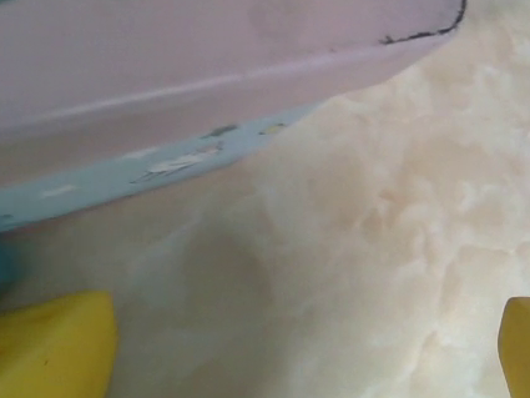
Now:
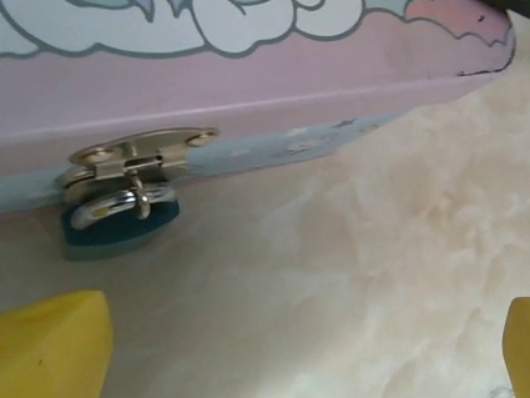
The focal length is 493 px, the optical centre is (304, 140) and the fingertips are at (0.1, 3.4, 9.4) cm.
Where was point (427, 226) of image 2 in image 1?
[363, 238]
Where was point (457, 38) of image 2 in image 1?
out of view
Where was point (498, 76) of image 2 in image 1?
[444, 40]
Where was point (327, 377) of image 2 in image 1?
out of view
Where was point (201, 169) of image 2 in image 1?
[12, 217]
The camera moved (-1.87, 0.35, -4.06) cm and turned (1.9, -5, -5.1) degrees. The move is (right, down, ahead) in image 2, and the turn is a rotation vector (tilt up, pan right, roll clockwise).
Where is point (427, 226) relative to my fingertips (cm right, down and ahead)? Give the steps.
In image 1: (363, 238)
Lens distortion: small
With the camera's turn undone = (363, 238) rotated by (-1.9, 5, 5.1) degrees = (398, 263)
Disparity in y = 263 − 226 = 37 px
Pixels from centre = 263 − 140 = 123 px
Depth = (focal length × move down − pixels from centre × move ahead) / disparity = (493 × 0.35 − 123 × (-4.06)) / 37 = (172.55 − (-499.38)) / 37 = 671.93 / 37 = 18.2 cm
Right of the camera = (x − centre x) × depth / focal length = (427 − 304) × 18.2 / 493 = 4.5 cm
Down from the camera = (y − centre y) × depth / focal length = (226 − 140) × 18.2 / 493 = 3.2 cm
Offset = (right, down, depth) − fingertips = (4.5, 3.2, 18.2) − (0.1, 3.4, 9.4) = (4.4, -0.2, 8.8) cm
Would the fingertips close on that exact spot? no
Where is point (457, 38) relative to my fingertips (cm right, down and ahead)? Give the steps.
In image 1: out of view, so can't triangulate
Depth by eye ≈ 10.1 cm
Right of the camera = (x − centre x) × depth / focal length = (457 − 304) × 10.1 / 493 = 3.1 cm
Down from the camera = (y − centre y) × depth / focal length = (38 − 140) × 10.1 / 493 = -2.1 cm
Offset = (right, down, depth) − fingertips = (3.1, -2.1, 10.1) − (0.1, 3.4, 9.4) = (3.0, -5.5, 0.7) cm
Would the fingertips close on that exact spot? no
